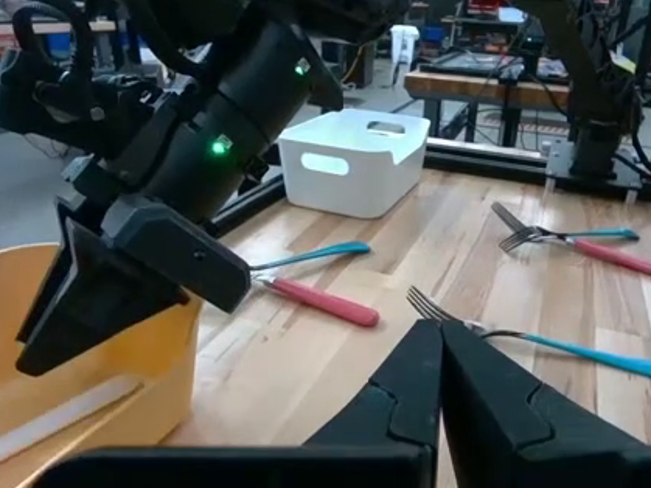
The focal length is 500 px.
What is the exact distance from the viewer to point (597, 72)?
525 mm

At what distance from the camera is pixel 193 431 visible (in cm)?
29.3

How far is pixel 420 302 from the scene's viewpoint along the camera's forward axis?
0.408 meters

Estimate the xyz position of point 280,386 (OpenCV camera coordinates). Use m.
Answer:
(-0.028, 0.091, 0.325)

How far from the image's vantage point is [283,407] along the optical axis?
1.008 ft

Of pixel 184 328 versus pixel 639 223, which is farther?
pixel 639 223

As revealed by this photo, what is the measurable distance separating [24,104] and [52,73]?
0.055 ft

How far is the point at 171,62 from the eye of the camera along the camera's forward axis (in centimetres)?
24.7

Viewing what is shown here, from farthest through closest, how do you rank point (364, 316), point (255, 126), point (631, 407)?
1. point (364, 316)
2. point (631, 407)
3. point (255, 126)

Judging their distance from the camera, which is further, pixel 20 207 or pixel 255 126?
pixel 20 207

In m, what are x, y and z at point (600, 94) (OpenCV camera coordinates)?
(0.328, -0.180, 0.565)

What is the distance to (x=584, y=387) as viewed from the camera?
0.311m

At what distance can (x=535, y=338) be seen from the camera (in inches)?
13.79

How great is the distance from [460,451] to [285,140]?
1.688 ft

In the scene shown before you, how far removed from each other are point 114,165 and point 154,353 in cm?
13.0

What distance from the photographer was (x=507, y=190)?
0.662 m

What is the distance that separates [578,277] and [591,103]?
0.891ft

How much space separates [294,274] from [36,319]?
22.5 cm

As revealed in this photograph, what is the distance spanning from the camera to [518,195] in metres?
0.644

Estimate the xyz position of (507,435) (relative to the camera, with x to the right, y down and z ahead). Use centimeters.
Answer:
(2.2, 2.4, 5.8)

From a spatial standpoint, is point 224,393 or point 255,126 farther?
point 224,393

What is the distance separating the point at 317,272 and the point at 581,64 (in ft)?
1.207

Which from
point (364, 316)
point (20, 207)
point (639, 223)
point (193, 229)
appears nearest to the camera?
point (193, 229)
